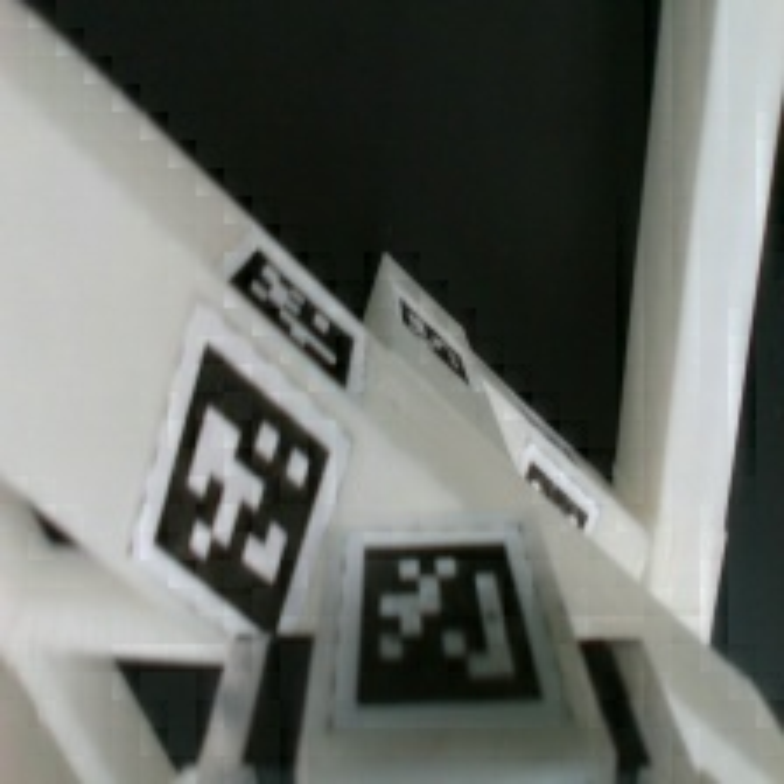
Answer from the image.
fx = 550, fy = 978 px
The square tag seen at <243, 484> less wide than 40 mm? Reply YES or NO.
YES
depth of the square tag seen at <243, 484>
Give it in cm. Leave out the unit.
8.2
